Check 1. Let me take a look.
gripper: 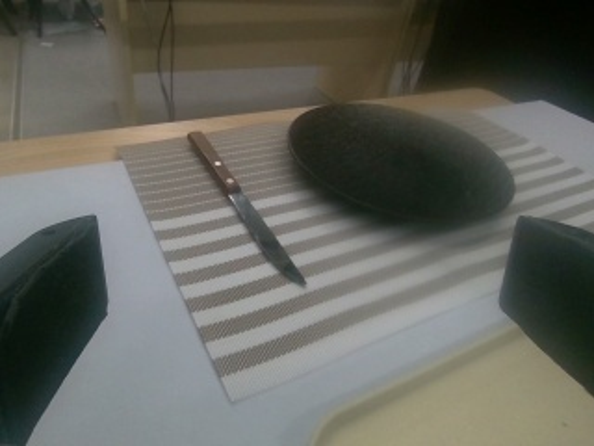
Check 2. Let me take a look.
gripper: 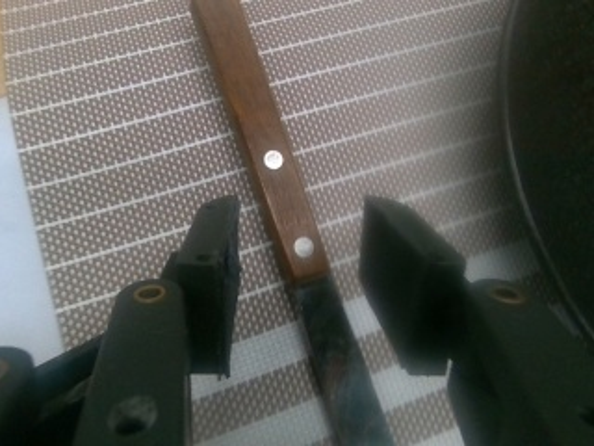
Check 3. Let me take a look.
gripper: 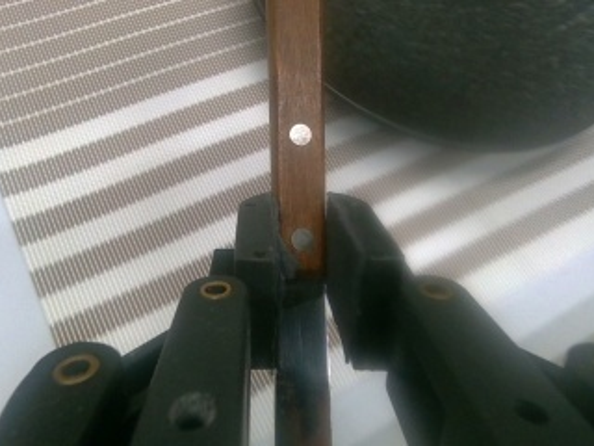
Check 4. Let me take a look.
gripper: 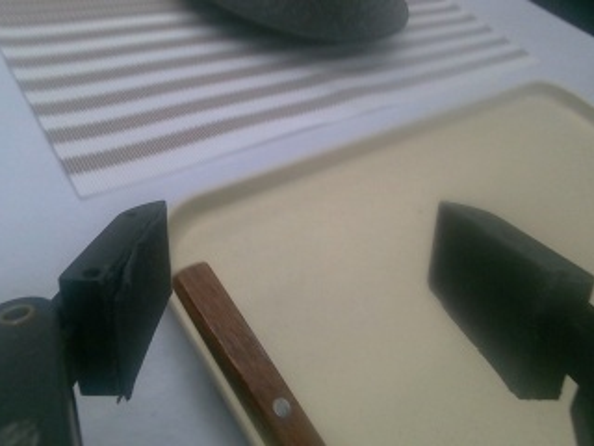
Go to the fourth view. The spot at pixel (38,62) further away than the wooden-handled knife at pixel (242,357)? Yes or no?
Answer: yes
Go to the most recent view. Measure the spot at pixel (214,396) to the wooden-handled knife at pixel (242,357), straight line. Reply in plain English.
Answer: 2 centimeters or so.
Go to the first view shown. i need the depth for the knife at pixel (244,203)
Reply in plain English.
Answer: Close to 33 centimeters.
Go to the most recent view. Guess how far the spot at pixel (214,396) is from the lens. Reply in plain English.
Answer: Approximately 14 centimeters.
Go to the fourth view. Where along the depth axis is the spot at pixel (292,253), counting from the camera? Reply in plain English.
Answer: Its depth is about 19 centimeters.
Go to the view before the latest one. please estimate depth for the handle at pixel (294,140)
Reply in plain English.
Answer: Maybe 10 centimeters.
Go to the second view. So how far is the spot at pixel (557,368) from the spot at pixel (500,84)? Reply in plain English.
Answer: roughly 9 centimeters
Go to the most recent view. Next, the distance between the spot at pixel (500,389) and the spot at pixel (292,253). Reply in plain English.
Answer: Roughly 10 centimeters in a straight line.
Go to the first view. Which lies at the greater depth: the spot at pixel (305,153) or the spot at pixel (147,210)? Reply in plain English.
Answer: That's the spot at pixel (305,153).
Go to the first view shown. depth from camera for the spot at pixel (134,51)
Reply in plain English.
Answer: It's 133 centimeters away.
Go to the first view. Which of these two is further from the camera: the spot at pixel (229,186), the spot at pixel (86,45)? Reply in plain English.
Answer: I'd go with the spot at pixel (86,45).
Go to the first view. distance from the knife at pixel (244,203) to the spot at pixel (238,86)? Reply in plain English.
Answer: Just about 208 centimeters.
